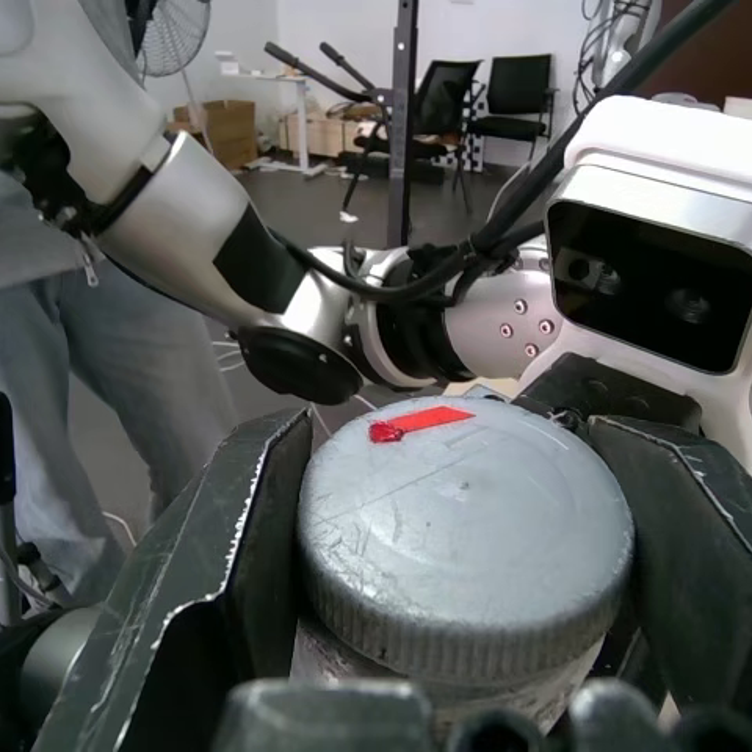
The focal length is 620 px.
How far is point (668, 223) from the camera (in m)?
0.107
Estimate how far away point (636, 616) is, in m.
0.081
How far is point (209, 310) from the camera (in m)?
0.294
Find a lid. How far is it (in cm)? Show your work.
Pixel: (464, 533)
Opposite edges: (336, 433), (596, 657)
Size in pixels = sqrt((596 - 336)^2 + (657 - 433)^2) = 343 px
Physical size ≈ 4.5 cm
Depth = focal length * physical size / size in pixels = 620 * 4.5 / 343 = 8.1 cm
